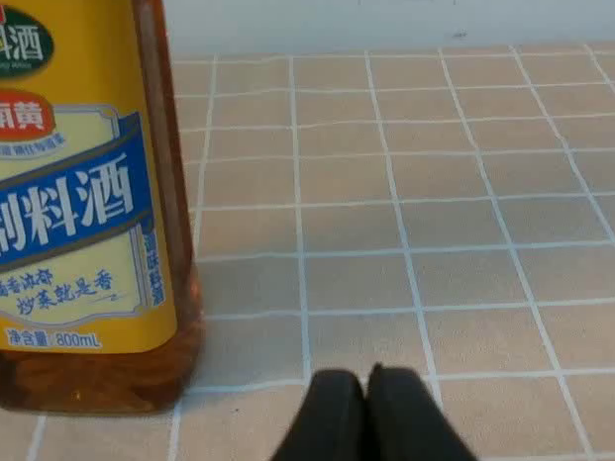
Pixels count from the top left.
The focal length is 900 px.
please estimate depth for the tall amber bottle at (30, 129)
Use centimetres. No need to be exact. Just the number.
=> 26
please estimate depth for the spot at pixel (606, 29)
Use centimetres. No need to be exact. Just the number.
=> 60
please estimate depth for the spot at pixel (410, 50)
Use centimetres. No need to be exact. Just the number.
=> 59
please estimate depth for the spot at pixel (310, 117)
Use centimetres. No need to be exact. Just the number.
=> 52
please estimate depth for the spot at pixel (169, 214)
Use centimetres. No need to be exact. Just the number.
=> 29
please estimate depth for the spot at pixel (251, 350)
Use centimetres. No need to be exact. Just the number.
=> 36
